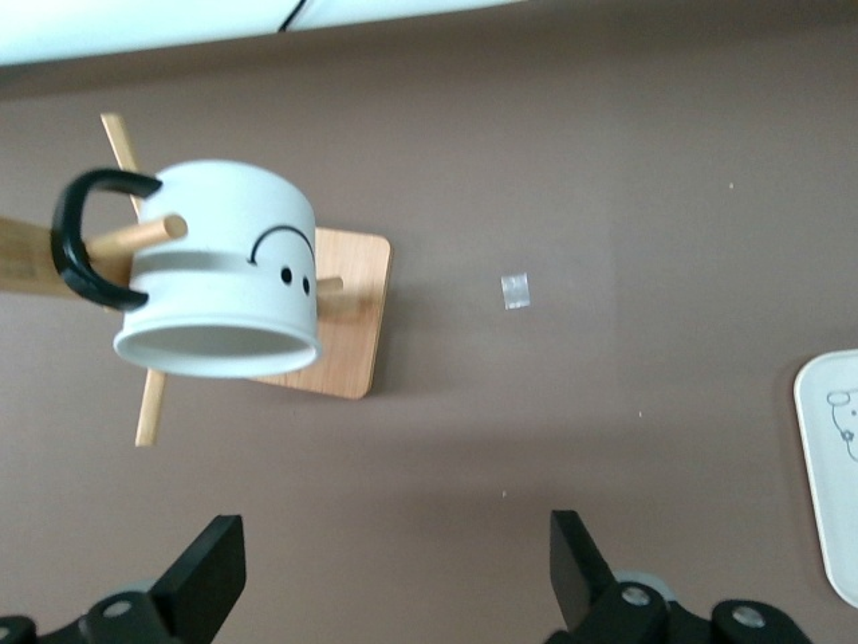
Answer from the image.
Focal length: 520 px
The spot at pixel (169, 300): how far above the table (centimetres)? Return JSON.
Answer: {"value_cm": 29.9}
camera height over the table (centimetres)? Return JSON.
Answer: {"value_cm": 50.0}
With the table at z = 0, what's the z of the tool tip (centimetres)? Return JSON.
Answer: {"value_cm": 33.7}
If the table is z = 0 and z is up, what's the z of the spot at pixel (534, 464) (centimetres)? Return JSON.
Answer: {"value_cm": 0.0}
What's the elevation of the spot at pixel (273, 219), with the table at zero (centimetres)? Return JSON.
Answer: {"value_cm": 26.7}
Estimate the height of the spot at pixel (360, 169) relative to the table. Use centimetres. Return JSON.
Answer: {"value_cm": 0.0}
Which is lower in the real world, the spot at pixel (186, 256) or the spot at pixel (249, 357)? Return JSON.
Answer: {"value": "spot at pixel (249, 357)"}
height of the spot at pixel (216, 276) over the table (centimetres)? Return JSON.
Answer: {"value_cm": 29.2}
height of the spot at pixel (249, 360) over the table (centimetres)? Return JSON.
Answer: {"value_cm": 21.6}
